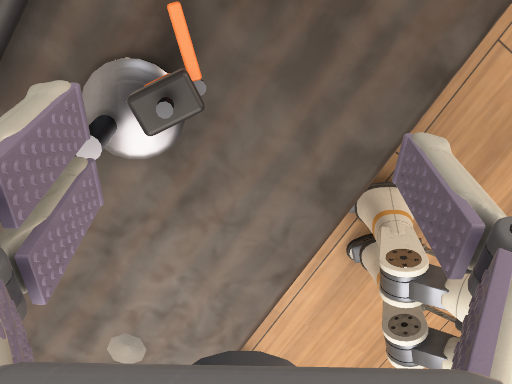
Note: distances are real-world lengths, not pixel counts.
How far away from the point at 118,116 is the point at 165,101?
6.9 cm

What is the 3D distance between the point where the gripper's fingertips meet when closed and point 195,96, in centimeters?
13.7

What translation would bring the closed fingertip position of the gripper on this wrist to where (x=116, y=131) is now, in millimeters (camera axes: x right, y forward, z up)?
(-95, 162, 34)

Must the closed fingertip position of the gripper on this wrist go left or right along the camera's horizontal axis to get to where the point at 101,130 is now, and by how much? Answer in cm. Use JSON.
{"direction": "left", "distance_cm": 9.2}

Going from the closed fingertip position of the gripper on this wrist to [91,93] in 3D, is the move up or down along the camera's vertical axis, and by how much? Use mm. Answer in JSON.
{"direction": "up", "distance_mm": 58}

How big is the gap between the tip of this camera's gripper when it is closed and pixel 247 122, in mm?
188

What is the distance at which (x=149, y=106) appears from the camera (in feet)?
0.830

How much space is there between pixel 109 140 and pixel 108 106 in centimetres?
3.3

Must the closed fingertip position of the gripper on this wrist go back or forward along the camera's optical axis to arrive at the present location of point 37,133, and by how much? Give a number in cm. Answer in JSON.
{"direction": "back", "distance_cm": 3.0}

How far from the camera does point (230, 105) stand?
30.9 cm

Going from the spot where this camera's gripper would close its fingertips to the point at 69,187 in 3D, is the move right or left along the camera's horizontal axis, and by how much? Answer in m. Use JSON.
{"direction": "left", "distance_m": 0.053}

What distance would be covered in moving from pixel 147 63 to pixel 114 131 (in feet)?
0.168

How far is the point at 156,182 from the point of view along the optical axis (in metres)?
0.323

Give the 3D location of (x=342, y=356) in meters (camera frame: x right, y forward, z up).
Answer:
(0.295, 1.423, -0.561)

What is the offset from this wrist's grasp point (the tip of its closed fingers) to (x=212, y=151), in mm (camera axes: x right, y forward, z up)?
(-30, 188, 22)

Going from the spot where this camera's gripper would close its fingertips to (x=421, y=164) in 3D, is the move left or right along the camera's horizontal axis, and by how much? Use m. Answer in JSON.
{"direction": "right", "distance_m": 0.052}

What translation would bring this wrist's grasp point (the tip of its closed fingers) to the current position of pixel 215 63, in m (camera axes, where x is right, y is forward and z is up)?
(-0.026, 0.164, 0.082)

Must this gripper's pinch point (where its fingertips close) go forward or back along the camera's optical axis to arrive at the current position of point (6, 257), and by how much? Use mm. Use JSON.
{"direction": "back", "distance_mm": 33}

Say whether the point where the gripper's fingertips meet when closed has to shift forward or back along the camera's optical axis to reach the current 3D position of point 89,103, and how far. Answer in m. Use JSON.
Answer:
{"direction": "forward", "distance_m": 0.152}

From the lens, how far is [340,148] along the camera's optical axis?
33.5 cm
